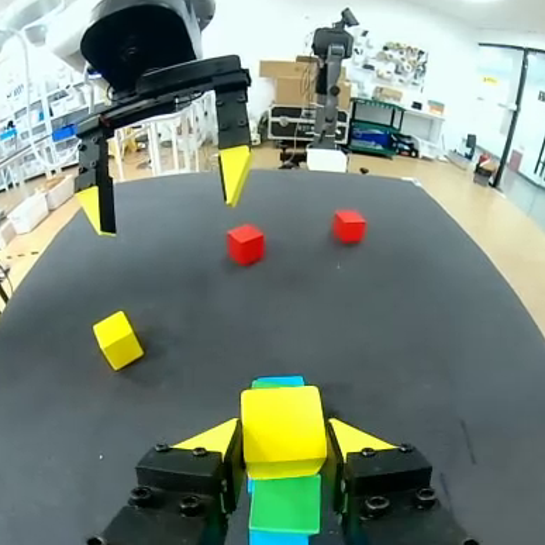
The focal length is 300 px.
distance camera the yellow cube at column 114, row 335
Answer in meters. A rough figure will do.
0.20 meters
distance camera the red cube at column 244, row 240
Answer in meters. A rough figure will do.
0.30 meters
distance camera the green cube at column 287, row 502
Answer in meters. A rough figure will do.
0.11 meters
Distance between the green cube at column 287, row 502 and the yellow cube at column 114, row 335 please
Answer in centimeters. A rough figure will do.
18 centimeters
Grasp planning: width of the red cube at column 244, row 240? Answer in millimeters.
41 millimeters
